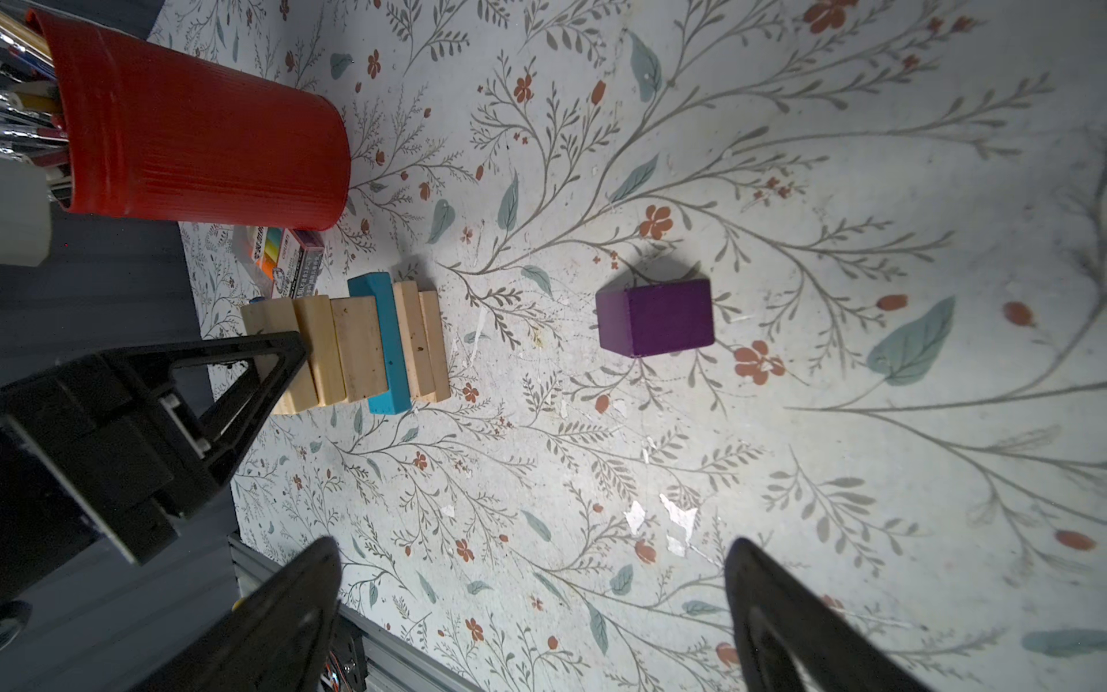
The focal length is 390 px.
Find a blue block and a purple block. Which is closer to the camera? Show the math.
Blue block: at (371, 284), depth ~ 25.4 cm
Purple block: at (655, 320), depth ~ 17.3 cm
Depths: 17.3 < 25.4
Closer: purple block
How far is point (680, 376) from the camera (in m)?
0.192
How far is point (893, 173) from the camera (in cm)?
13.9
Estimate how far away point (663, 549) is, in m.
0.210
